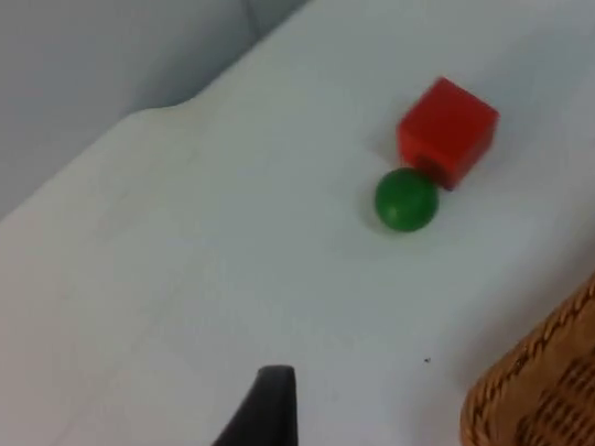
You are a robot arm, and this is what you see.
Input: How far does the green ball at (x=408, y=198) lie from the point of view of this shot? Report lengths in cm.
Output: 44.6
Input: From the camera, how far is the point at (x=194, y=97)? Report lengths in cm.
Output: 55.8
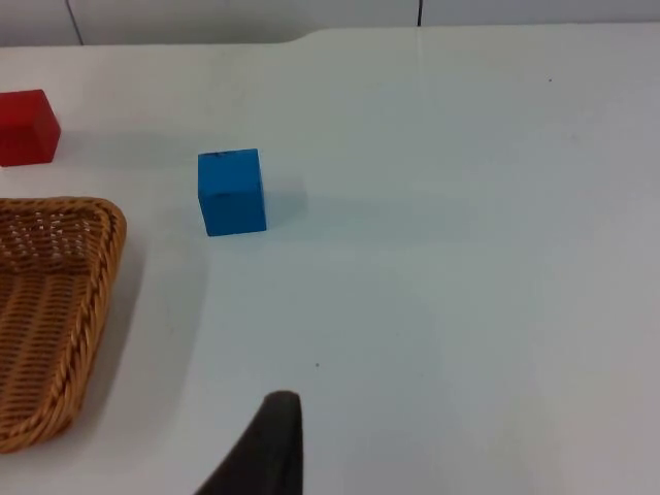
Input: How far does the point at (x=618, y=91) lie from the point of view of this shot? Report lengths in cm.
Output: 63.9
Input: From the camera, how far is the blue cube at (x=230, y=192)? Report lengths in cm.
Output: 49.1
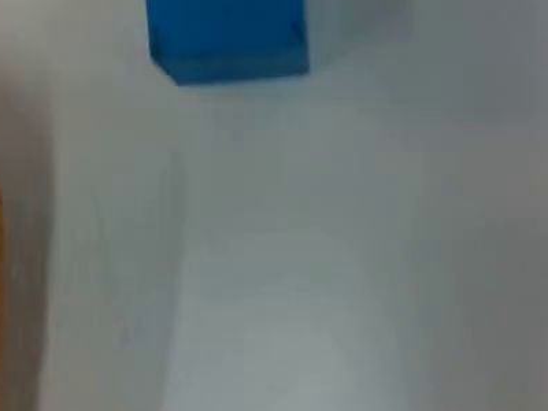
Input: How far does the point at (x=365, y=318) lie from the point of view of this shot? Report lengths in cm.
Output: 30.5
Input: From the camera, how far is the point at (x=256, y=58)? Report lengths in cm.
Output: 27.6
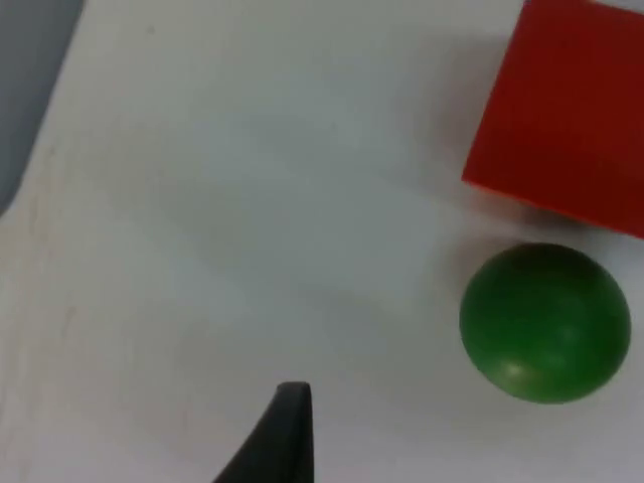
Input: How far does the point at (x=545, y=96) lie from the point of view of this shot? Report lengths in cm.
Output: 15.1
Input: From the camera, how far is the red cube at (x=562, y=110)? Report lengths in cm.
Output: 15.0
